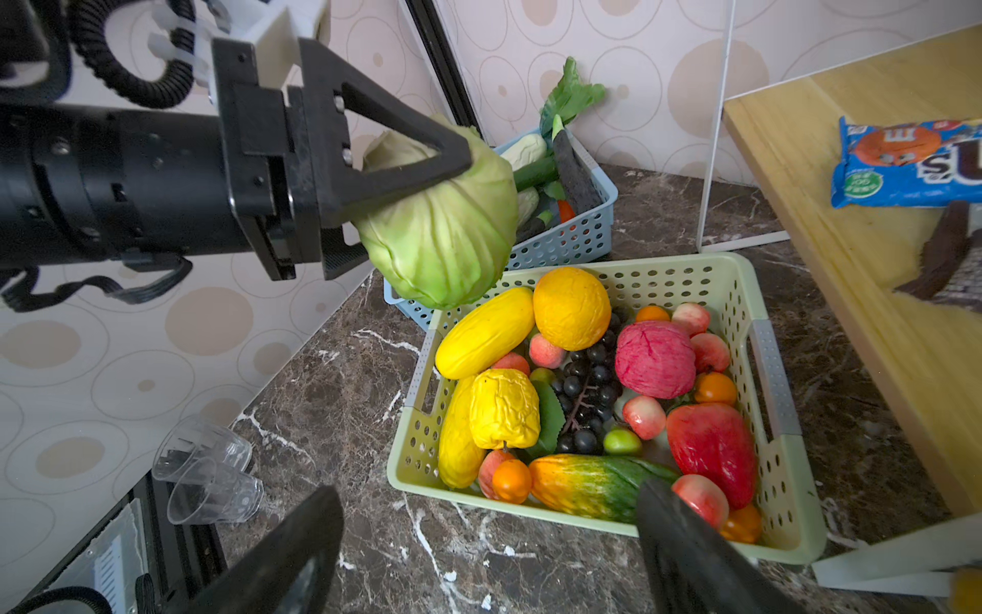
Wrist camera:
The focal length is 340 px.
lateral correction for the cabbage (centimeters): 2.4 left
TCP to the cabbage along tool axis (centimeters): 10.4
